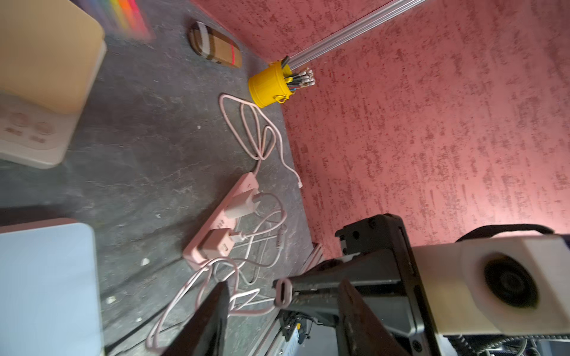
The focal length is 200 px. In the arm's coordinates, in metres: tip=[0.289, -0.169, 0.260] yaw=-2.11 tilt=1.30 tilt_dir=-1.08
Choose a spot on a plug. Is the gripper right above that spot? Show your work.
Plug: at (282, 292)
Spot straight below the gripper: (82, 293)
Gap right in the picture ≈ 0.022 m
Gap up in the picture ≈ -0.001 m
Picture right, in the arm's axes = (cos(yaw), sin(yaw)) = (cos(-2.11), sin(-2.11)) = (-0.513, -0.858)
Picture up, in the arm's axes = (-sin(yaw), cos(yaw)) = (0.858, -0.513)
Move = gap right × picture right + gap up × picture up = 0.022 × (-0.513, -0.858) + (-0.001) × (0.858, -0.513) = (-0.012, -0.018) m
Target = tip + move = (0.289, -0.169) + (-0.012, -0.018) = (0.277, -0.187) m
Length of the move = √((-0.012)² + (-0.018)²) = 0.022 m
Lined up (within 0.02 m)? 0.022 ≥ 0.02, so no
